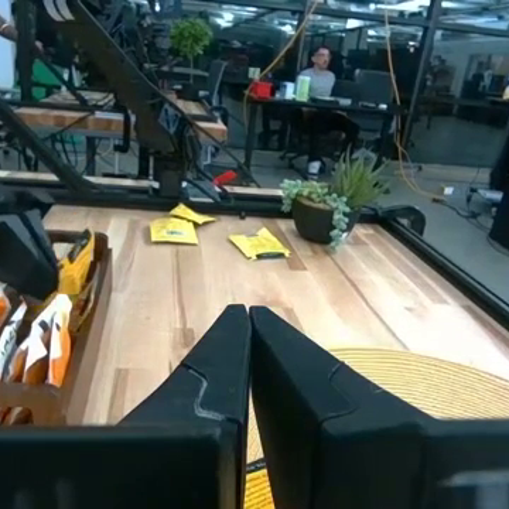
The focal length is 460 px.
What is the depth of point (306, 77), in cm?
409.1
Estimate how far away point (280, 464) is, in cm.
8.0
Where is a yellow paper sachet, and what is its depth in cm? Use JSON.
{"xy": [173, 231], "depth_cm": 65.2}
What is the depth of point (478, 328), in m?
0.49
